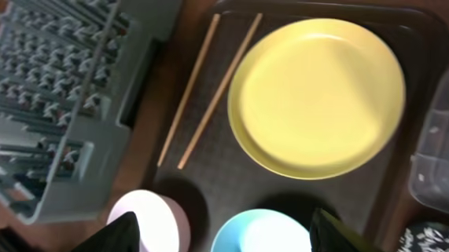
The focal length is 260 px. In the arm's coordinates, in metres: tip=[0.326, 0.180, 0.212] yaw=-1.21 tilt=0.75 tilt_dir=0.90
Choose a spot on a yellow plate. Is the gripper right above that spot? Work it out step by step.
Yellow plate: at (317, 93)
Where the gripper would land: (302, 205)
Offset right in the image ≈ 0.023 m
Offset up in the image ≈ 0.128 m
Image right, in the arm's axes = (cos(yaw), sin(yaw)) = (cos(-1.21), sin(-1.21)) = (0.353, -0.936)
Image up, in the arm's axes = (-sin(yaw), cos(yaw)) = (0.936, 0.353)
Move = offset right × image right + offset up × image up = 0.023 × (0.353, -0.936) + 0.128 × (0.936, 0.353) = (0.128, 0.024) m
Goal = tip + move = (0.326, 0.180) + (0.128, 0.024) = (0.454, 0.204) m
Length of the move = √(0.128² + 0.024²) = 0.130 m
Lined up (within 0.02 m)? 0.130 ≥ 0.02, so no
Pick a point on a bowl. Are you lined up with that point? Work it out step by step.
Bowl: at (161, 217)
Where the gripper would land: (302, 205)
Offset right in the image ≈ -0.189 m
Offset up in the image ≈ -0.023 m
Image right, in the arm's axes = (cos(yaw), sin(yaw)) = (cos(-1.21), sin(-1.21)) = (0.353, -0.936)
Image up, in the arm's axes = (-sin(yaw), cos(yaw)) = (0.936, 0.353)
Move = offset right × image right + offset up × image up = -0.189 × (0.353, -0.936) + (-0.023) × (0.936, 0.353) = (-0.088, 0.169) m
Goal = tip + move = (0.326, 0.180) + (-0.088, 0.169) = (0.238, 0.349) m
Length of the move = √((-0.088)² + 0.169²) = 0.191 m
Lined up (within 0.02 m)? 0.191 ≥ 0.02, so no
